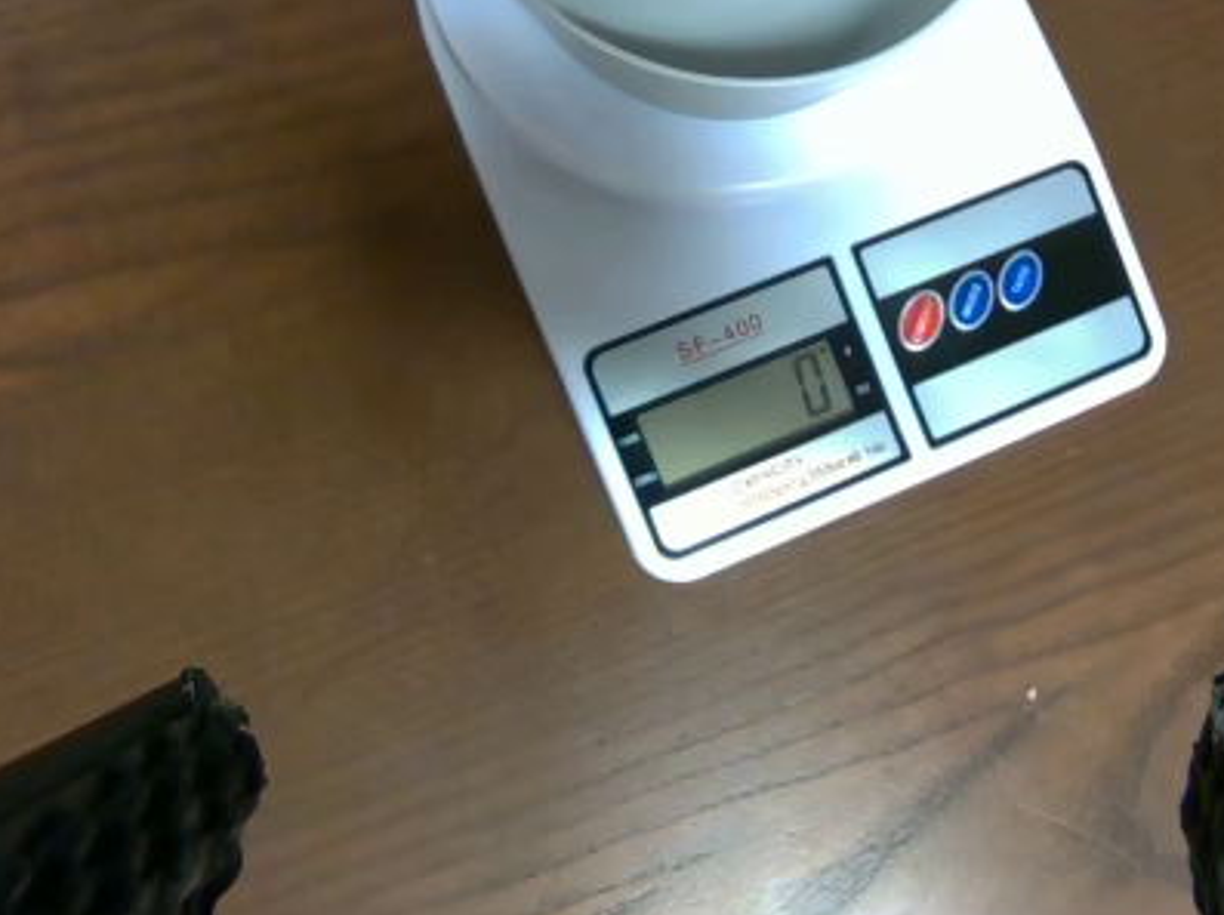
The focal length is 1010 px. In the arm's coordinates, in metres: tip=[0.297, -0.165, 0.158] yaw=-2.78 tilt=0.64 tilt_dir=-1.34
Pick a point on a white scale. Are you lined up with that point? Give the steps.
White scale: at (833, 284)
Going straight down, the gripper lands at: (659, 640)
Error right in the picture ~ 0.041 m
Error up in the picture ~ 0.088 m
Picture right, in the arm's axes = (cos(yaw), sin(yaw)) = (cos(-2.78), sin(-2.78)) = (-0.935, -0.354)
Picture up, in the arm's axes = (-sin(yaw), cos(yaw)) = (0.354, -0.935)
Move = error right * picture right + error up * picture up = 0.041 * (-0.935, -0.354) + 0.088 * (0.354, -0.935) = (-0.007, -0.097) m
Goal = tip + move = (0.297, -0.165) + (-0.007, -0.097) = (0.290, -0.262) m
Length of the move = sqrt((-0.007)**2 + (-0.097)**2) = 0.097 m
Lined up (within 0.02 m)? 0.097 >= 0.02, so no
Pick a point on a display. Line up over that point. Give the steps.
Display: at (787, 398)
Going straight down, the gripper lands at: (659, 640)
Error right in the picture ~ 0.029 m
Error up in the picture ~ 0.060 m
Picture right, in the arm's axes = (cos(yaw), sin(yaw)) = (cos(-2.78), sin(-2.78)) = (-0.935, -0.354)
Picture up, in the arm's axes = (-sin(yaw), cos(yaw)) = (0.354, -0.935)
Move = error right * picture right + error up * picture up = 0.029 * (-0.935, -0.354) + 0.060 * (0.354, -0.935) = (-0.006, -0.066) m
Goal = tip + move = (0.297, -0.165) + (-0.006, -0.066) = (0.291, -0.231) m
Length of the move = sqrt((-0.006)**2 + (-0.066)**2) = 0.066 m
Already lined up (within 0.02 m)? 0.066 >= 0.02, so no
